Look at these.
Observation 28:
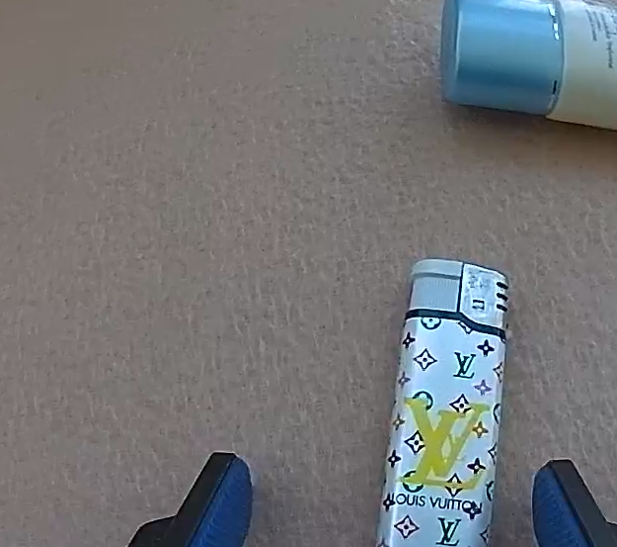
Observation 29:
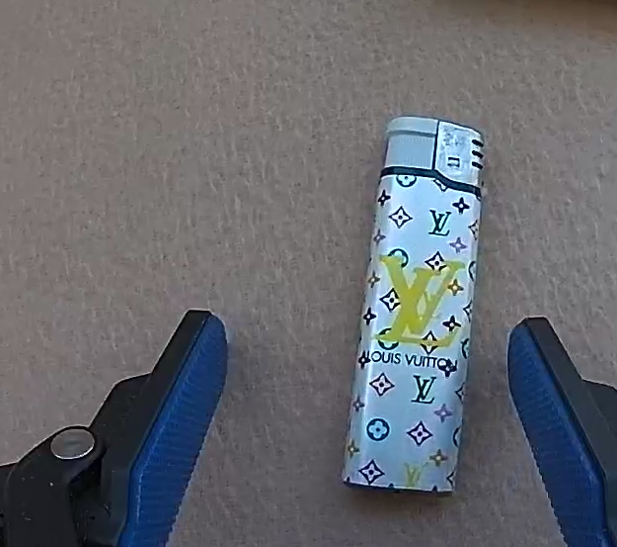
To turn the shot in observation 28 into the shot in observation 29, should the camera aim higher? No.
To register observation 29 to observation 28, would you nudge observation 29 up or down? Down.
